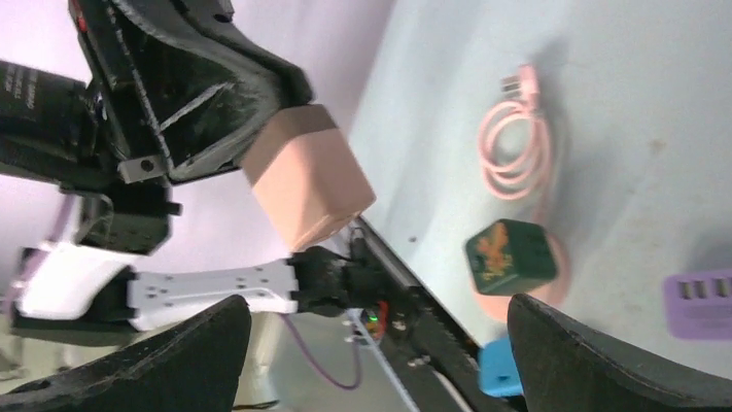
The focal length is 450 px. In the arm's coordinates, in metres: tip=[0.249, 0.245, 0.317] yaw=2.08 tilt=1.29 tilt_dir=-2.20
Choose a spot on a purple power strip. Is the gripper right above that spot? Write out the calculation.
Purple power strip: pixel (729, 304)
Where the gripper would land: (711, 310)
Error right in the picture ~ 0.011 m
Error up in the picture ~ 0.004 m
Picture right, in the arm's axes = (cos(yaw), sin(yaw)) = (cos(2.08), sin(2.08)) = (-0.487, 0.873)
Picture up, in the arm's axes = (-sin(yaw), cos(yaw)) = (-0.873, -0.487)
Move = error right * picture right + error up * picture up = 0.011 * (-0.487, 0.873) + 0.004 * (-0.873, -0.487) = (-0.009, 0.008) m
New position = tip + move = (0.249, 0.245) + (-0.009, 0.008) = (0.240, 0.253) m
Distance to move = sqrt((-0.009)**2 + 0.008**2) = 0.012 m
Lined up (within 0.02 m)? 0.012 < 0.02, so yes
